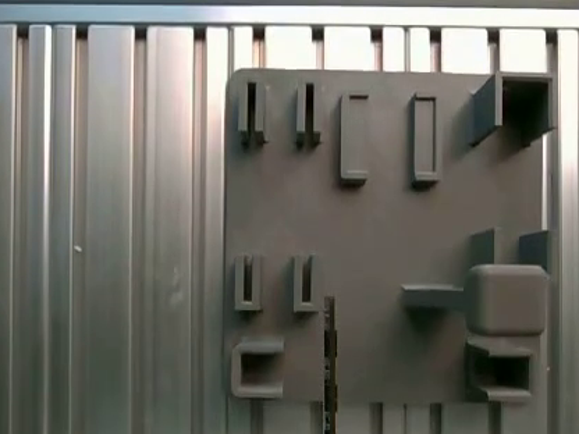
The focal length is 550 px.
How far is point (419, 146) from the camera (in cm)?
34.9
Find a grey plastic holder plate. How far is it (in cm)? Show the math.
Location: (362, 180)
Opposite edges: (382, 401), (384, 74)
Apparent size = √((384 - 382)² + (401 - 74)²) = 327 px
Physical size ≈ 21.3 cm
Distance = focal length · physical size / apparent size = 550 · 21.3 / 327 = 35.8 cm
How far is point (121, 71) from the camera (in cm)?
36.4
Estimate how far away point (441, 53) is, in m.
0.366
